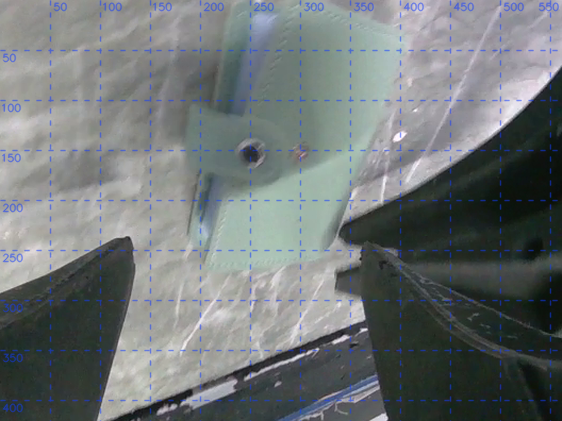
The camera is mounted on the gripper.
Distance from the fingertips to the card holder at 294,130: 5 centimetres.
